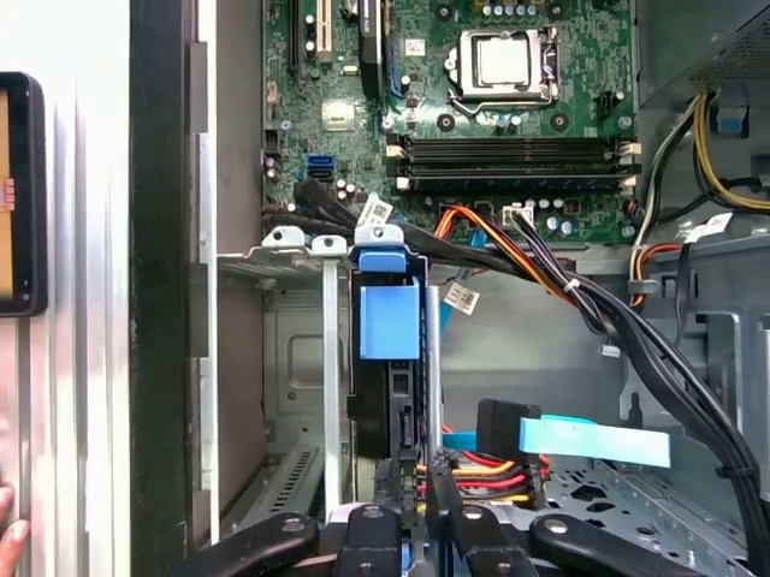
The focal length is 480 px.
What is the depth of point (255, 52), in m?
0.302
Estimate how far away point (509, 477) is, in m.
0.174
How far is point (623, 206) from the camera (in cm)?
31.0
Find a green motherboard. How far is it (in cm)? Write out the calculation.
Position in the image: (319, 113)
Endpoints: (266, 122), (633, 122)
Size in the image = 633 - 266 = 367 px
Real size ≈ 24.1 cm
Distance from the camera = focal length * real size / size in the image = 480 * 24.1 / 367 = 31.5 cm
